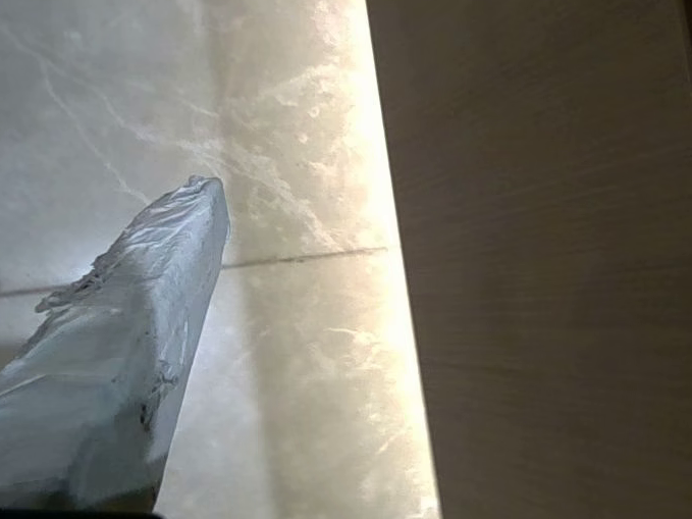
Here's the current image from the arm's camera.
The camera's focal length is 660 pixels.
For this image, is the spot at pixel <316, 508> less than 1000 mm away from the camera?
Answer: Yes
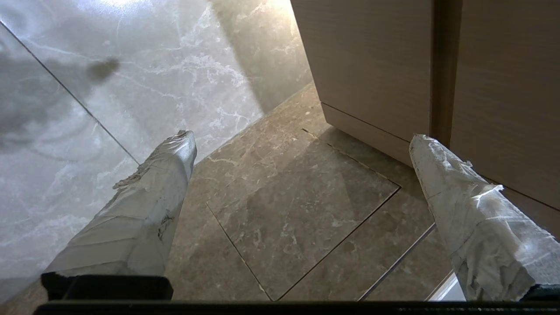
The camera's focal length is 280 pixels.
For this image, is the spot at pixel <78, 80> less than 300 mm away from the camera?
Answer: No
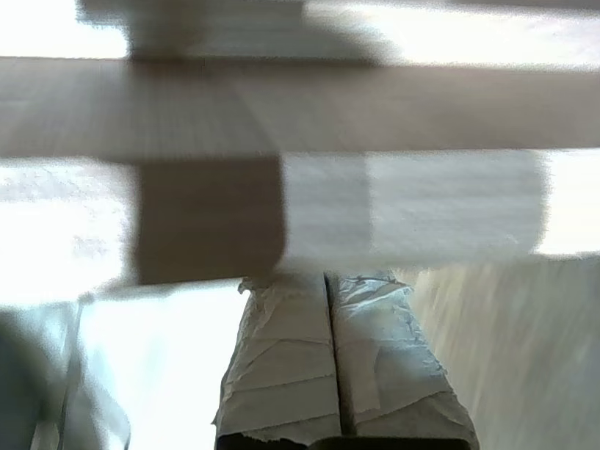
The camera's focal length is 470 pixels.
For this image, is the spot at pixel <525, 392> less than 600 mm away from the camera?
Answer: Yes
